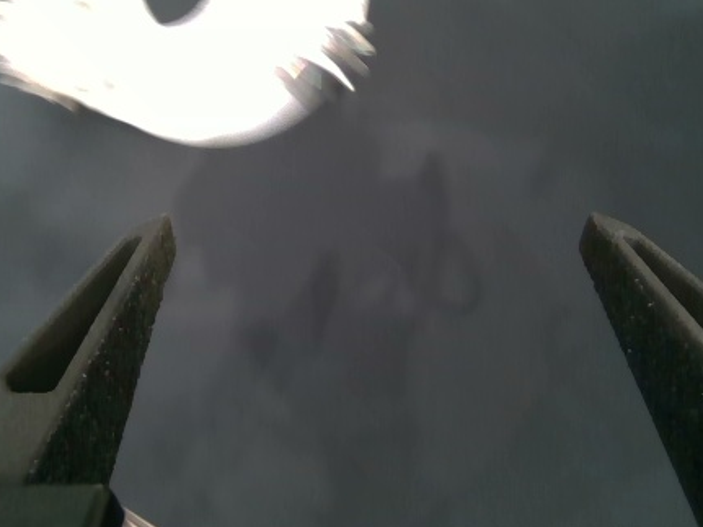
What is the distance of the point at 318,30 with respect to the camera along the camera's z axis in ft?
0.676

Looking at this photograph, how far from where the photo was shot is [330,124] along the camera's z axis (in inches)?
9.81

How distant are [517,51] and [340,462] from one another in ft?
0.808

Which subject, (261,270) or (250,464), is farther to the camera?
(250,464)

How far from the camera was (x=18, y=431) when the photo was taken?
70 millimetres

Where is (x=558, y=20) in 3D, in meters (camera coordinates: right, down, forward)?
(0.093, -0.110, 0.240)

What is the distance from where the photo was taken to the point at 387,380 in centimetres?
30.4

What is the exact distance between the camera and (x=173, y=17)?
0.734ft

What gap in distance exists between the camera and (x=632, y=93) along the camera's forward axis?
25.5cm

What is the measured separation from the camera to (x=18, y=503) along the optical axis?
0.061m

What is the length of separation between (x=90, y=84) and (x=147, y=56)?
0.029 m

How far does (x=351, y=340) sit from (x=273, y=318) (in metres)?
0.044

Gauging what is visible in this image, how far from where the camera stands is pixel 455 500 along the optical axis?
34.0cm

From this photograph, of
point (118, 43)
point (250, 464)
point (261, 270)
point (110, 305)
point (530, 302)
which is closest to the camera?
point (110, 305)

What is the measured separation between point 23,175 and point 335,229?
0.153m

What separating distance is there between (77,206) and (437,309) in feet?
0.631

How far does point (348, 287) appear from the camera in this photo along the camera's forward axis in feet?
0.921

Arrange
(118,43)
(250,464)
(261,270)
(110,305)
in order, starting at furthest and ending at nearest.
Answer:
1. (250,464)
2. (261,270)
3. (118,43)
4. (110,305)

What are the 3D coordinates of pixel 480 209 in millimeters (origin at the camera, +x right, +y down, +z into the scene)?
(65, -27, 271)

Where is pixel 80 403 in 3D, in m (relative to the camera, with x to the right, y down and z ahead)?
(-0.041, 0.021, 0.078)

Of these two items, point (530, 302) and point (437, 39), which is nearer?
point (437, 39)

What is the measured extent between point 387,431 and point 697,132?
22.7 centimetres
